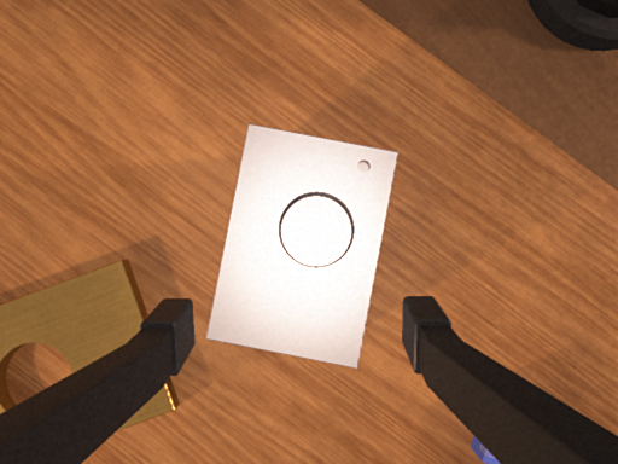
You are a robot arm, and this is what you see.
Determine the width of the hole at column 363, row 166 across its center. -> 0.6 cm
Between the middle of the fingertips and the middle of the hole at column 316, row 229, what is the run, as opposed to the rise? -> 2.8 cm
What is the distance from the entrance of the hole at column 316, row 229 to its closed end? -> 2.4 cm
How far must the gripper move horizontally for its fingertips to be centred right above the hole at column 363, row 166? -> 6.1 cm
